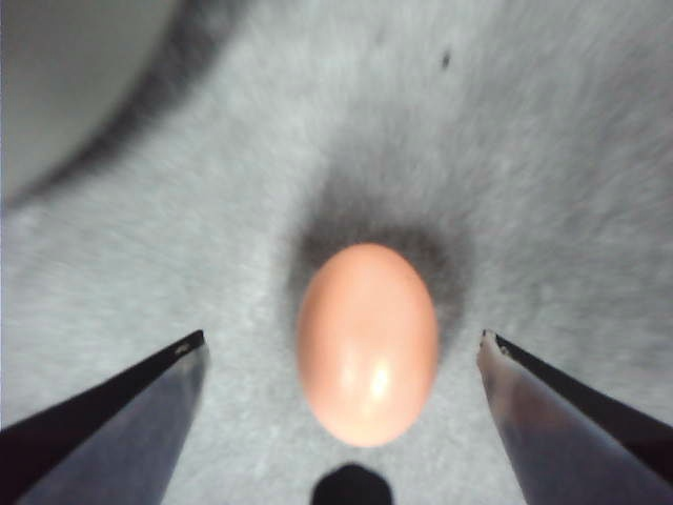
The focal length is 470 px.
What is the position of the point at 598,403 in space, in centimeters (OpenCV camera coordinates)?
(4.9, 3.0, 9.2)

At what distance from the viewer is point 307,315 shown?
0.14 meters

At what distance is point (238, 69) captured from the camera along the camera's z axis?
6.87 inches

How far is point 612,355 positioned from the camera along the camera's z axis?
159 millimetres

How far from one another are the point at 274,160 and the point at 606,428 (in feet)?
0.43

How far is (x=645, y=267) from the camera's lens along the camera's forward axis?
159mm

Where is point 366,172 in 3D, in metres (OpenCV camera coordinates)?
(0.008, -0.028, 0.169)

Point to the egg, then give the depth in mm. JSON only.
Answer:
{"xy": [367, 343], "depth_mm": 130}

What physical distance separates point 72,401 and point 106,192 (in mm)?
111

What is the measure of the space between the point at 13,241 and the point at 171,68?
0.09m

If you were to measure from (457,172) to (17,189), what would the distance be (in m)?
0.15

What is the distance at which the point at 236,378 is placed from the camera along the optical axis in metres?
0.17

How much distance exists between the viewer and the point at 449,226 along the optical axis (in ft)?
0.54

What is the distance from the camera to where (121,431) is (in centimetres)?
8.8

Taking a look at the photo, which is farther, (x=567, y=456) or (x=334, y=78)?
(x=334, y=78)

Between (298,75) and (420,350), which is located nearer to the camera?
(420,350)

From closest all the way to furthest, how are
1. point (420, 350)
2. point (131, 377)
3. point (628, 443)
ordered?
point (628, 443), point (131, 377), point (420, 350)

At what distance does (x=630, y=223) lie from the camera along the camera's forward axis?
0.16 metres
